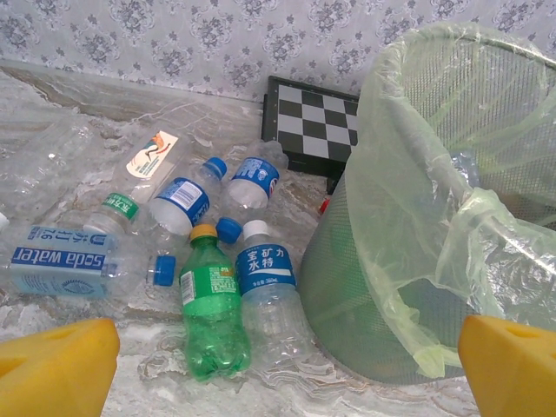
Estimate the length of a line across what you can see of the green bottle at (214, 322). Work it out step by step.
Actual span ≈ 15.8 cm
Opposite edges: (208, 224), (218, 375)
Span in pixels = sqrt((218 - 208)^2 + (375 - 224)^2) = 151 px
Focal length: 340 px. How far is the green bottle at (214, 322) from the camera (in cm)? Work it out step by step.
Depth = focal length * actual span / span in pixels = 340 * 15.8 / 151 = 35.6 cm
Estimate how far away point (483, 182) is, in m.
0.379
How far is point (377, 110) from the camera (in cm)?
19.4
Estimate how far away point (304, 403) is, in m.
0.347
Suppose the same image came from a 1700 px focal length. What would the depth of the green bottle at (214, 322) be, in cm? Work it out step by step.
Depth = focal length * actual span / span in pixels = 1700 * 15.8 / 151 = 177.9 cm
